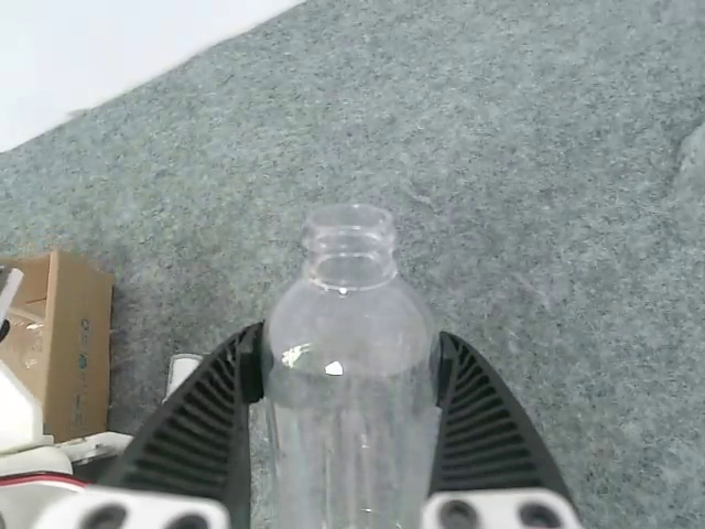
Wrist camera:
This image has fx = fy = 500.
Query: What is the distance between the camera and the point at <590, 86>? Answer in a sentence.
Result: The point at <590, 86> appears at a camera distance of 38.7 centimetres.
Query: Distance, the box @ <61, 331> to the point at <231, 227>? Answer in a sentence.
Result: The distance from the box @ <61, 331> to the point at <231, 227> is 13.2 centimetres.
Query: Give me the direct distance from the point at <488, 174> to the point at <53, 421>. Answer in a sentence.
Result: The distance of the point at <488, 174> from the point at <53, 421> is about 31.2 centimetres.
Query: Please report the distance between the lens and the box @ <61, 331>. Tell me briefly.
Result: Measured from the camera, the box @ <61, 331> is 28.9 centimetres away.
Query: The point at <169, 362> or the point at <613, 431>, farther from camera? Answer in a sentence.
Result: Between the point at <169, 362> and the point at <613, 431>, the greater distance from the camera belongs to the point at <169, 362>.
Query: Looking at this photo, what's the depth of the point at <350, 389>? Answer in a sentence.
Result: The z-distance from the camera to the point at <350, 389> is 12.6 centimetres.
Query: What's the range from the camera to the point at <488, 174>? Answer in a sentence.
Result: From the look of it, the point at <488, 174> is 36.4 centimetres from the camera.
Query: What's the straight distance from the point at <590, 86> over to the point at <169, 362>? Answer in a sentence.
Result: The distance from the point at <590, 86> to the point at <169, 362> is 37.0 centimetres.
